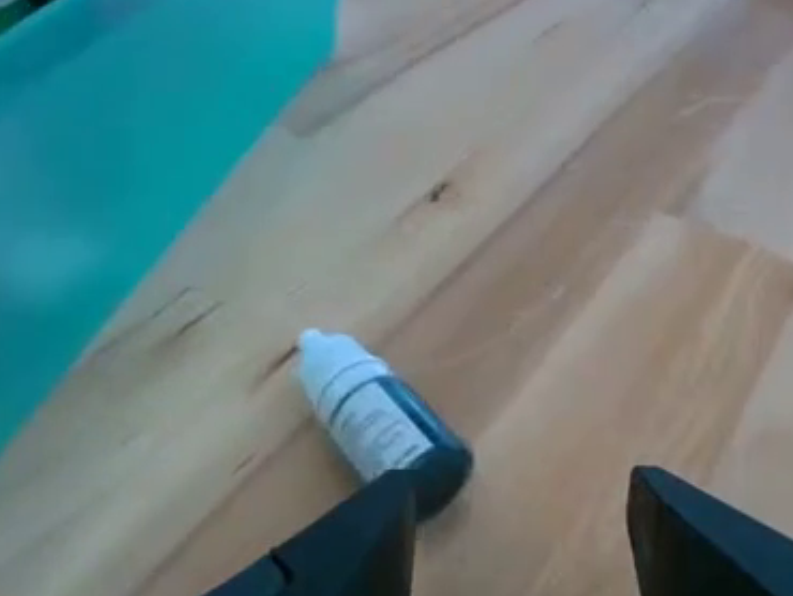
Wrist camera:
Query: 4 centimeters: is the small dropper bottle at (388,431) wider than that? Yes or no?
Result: No.
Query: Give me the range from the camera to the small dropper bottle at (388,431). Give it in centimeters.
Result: 12.5
